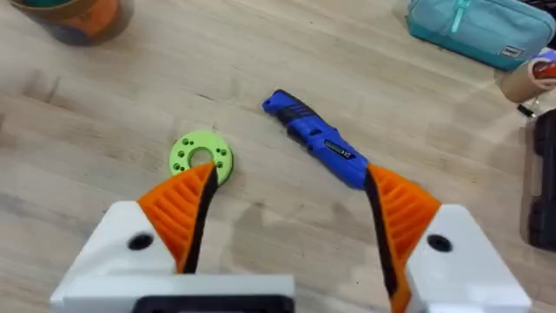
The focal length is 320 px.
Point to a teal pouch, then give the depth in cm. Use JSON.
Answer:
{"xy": [478, 25], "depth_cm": 51.8}

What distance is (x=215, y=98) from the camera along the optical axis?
50.2 cm

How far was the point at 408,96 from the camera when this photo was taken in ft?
1.78

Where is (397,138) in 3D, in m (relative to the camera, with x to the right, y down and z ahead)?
(0.190, -0.022, 0.521)

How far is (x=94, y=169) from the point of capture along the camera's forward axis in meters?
0.46

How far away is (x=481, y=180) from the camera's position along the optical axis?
0.52m

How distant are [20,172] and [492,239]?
0.71m

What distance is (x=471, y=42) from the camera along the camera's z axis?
538 mm

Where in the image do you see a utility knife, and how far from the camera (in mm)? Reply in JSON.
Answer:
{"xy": [317, 138], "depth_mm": 450}

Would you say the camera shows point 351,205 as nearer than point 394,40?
Yes

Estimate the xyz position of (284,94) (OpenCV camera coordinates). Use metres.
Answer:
(0.004, -0.085, 0.471)

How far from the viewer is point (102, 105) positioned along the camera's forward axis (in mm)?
479

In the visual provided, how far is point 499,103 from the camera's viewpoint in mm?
558

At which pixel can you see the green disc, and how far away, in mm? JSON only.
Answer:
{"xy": [200, 156], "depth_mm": 473}

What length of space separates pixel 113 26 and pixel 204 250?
1.257ft

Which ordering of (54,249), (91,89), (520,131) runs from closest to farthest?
1. (54,249)
2. (91,89)
3. (520,131)

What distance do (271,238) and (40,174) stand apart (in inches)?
13.37

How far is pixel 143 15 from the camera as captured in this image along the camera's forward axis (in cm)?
52.1

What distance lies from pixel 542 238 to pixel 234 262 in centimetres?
46.6

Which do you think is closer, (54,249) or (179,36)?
(54,249)

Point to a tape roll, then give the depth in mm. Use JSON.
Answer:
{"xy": [530, 78], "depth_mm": 513}
